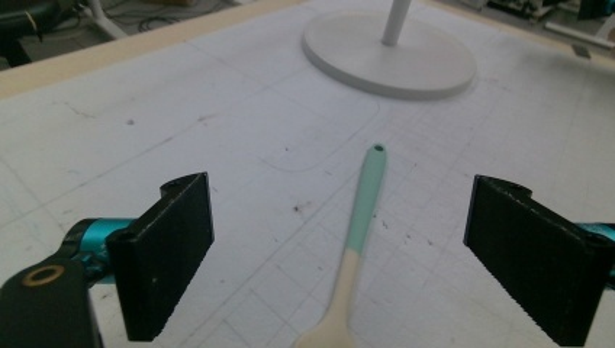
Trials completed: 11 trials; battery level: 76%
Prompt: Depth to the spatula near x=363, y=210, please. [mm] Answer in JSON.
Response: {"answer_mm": 213}

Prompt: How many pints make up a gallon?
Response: There are eight pints in a gallon.

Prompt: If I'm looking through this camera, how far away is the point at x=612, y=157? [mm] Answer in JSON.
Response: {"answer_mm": 289}

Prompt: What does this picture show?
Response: It shows a robot gripper's view of a two-tone kitchen utensil lying on a marked white tabletop.

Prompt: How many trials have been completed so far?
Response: 11 trials have been completed.

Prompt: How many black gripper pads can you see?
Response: There are two black gripper pads.

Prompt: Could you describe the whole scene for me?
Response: A utensil with a green handle and a cream-coloured head lies on a white, scuffed work surface marked with faint lines. Two black gripper pads reach in from the left and right, with teal parts behind them. A round white base with a post stands further back, and some equipment is visible beyond the table's edge.

